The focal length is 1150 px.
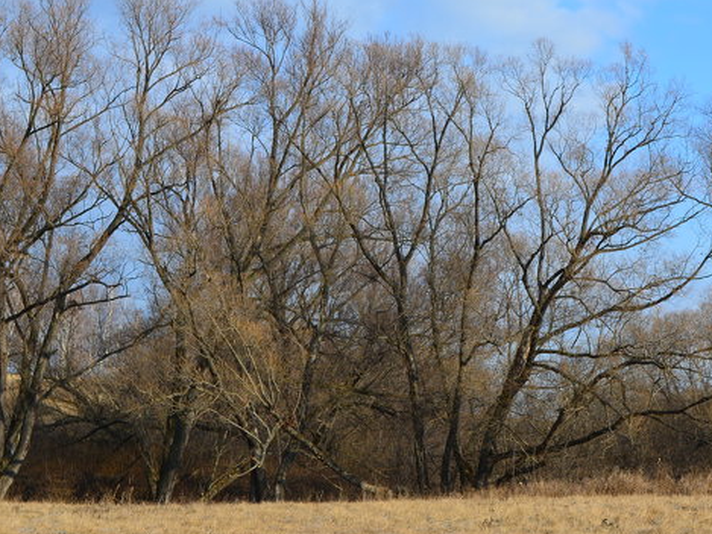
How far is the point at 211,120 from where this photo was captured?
34202 mm

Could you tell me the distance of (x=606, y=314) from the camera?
106ft

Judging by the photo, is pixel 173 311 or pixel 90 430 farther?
pixel 90 430

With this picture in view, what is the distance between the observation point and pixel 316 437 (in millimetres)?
34430

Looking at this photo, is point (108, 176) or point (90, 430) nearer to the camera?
point (108, 176)

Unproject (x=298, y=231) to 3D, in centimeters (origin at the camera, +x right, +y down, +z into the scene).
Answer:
(-171, -108, 3494)

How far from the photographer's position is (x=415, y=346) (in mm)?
34224

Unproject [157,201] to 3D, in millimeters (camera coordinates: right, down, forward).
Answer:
(-5766, -1937, 34110)

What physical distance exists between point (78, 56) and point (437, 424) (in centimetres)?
1487

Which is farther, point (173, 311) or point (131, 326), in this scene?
point (131, 326)

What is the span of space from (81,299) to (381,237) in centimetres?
923

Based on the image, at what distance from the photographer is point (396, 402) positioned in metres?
35.1

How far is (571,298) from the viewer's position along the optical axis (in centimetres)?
3270

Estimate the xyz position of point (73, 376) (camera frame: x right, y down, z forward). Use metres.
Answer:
(-8.49, 3.32, 35.59)

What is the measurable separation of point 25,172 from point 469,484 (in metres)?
15.3

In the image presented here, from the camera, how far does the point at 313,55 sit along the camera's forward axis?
1370 inches

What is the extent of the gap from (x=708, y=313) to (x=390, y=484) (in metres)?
11.1

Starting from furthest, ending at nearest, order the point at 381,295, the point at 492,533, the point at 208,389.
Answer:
1. the point at 381,295
2. the point at 208,389
3. the point at 492,533

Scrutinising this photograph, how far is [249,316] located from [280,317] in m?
3.23

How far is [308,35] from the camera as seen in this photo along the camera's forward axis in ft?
114

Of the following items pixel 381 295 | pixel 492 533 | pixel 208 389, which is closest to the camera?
pixel 492 533

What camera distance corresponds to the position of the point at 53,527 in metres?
17.7

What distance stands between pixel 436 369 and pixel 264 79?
1013cm
